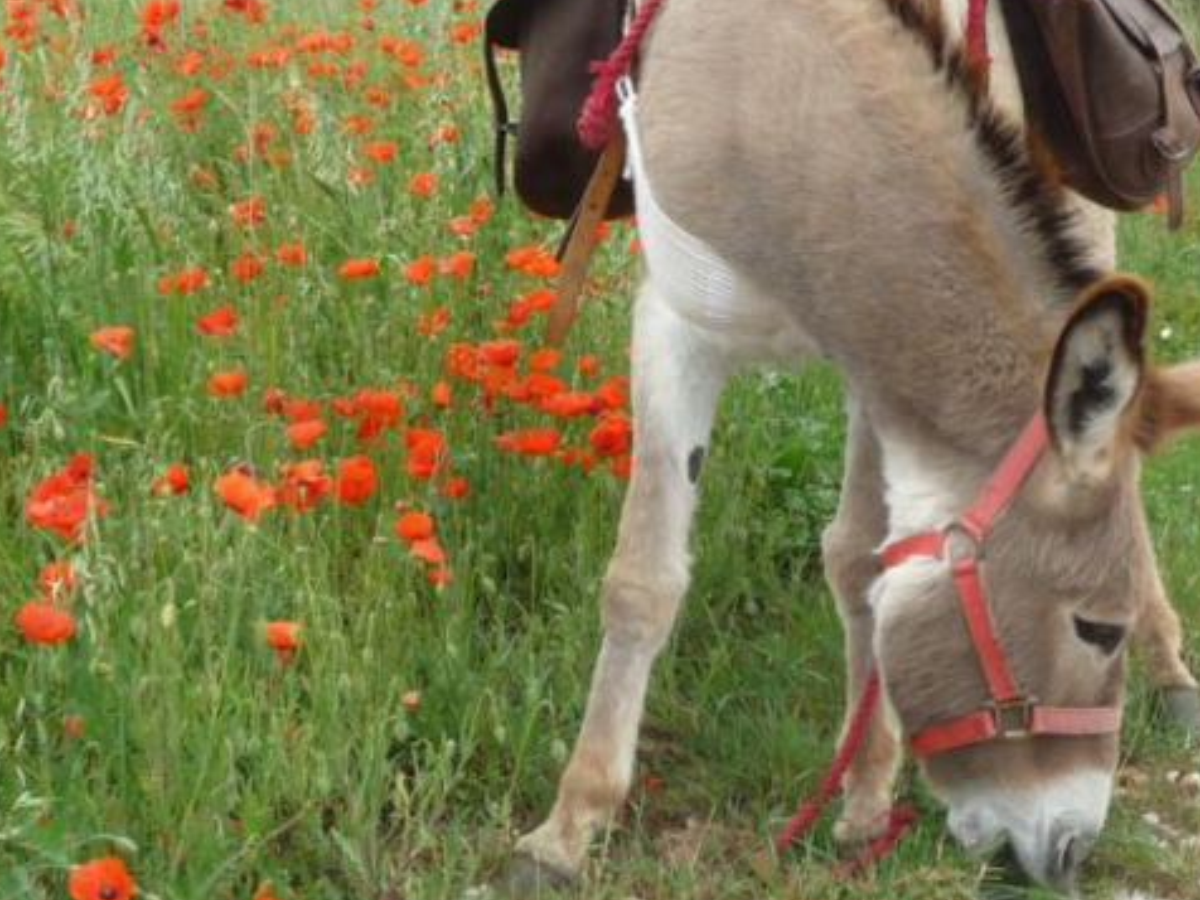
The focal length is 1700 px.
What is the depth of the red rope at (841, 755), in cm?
305.5
